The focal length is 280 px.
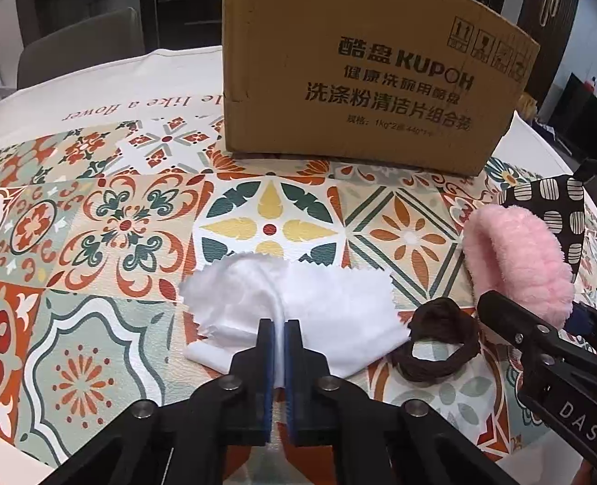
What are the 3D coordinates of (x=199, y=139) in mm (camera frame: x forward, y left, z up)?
(217, 82, 88)

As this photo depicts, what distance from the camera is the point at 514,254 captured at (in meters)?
0.119

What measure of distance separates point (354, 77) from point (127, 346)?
199mm

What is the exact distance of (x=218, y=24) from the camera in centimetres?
230.9

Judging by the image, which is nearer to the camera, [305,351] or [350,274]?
[305,351]

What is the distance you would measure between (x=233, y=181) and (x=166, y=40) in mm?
3434

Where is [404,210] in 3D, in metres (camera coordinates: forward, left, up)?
(0.192, -0.076, 0.023)

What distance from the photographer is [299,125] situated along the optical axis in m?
0.183

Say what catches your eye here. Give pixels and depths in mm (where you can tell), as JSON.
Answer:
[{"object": "white cloth", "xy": [328, 307], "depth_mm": 133}, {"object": "brown hair tie", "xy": [439, 344]}, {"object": "tiled tablecloth", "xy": [51, 238], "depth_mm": 140}]

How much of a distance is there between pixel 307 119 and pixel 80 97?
36.6 centimetres

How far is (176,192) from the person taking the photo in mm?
176

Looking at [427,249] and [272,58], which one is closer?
[272,58]

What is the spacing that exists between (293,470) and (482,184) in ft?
0.938

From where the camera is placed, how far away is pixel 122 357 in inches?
4.23

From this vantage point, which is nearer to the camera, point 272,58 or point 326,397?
point 326,397

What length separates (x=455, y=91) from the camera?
161mm

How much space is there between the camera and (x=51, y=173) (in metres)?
0.179

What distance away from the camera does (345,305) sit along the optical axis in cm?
13.6
